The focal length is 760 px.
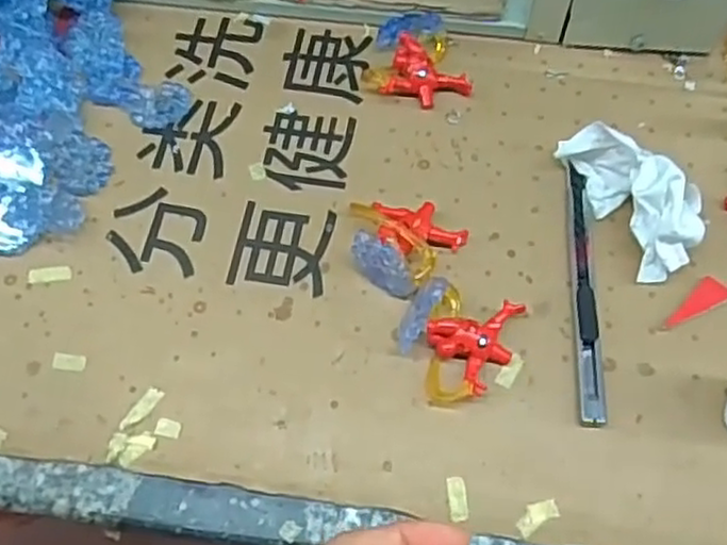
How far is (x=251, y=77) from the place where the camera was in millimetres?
443

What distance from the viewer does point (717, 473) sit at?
0.34m

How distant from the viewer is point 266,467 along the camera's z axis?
344 millimetres

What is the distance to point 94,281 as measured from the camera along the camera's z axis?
0.38 m

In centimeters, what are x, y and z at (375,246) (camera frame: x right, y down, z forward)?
(0.5, -1.2, 35.8)

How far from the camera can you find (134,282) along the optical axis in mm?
385

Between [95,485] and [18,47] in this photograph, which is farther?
[18,47]

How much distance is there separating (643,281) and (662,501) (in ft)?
0.34

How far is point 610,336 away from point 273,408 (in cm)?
16.5

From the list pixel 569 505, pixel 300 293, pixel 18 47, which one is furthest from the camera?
pixel 18 47

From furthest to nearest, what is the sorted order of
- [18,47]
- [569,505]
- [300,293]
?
[18,47] → [300,293] → [569,505]

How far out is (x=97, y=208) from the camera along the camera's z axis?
40.3 cm

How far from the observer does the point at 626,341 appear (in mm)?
366

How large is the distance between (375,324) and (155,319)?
108 mm

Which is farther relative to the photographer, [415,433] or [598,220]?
[598,220]

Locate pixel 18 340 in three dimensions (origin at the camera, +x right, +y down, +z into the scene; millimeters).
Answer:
(-168, 33, 372)

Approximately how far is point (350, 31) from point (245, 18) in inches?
2.59

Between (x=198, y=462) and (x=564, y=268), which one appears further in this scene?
(x=564, y=268)

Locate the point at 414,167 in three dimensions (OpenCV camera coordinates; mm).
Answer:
(28, -57, 413)

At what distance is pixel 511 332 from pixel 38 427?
228mm

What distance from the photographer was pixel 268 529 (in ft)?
1.11

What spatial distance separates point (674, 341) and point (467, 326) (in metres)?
0.10

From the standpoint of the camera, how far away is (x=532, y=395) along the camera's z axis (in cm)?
35.5
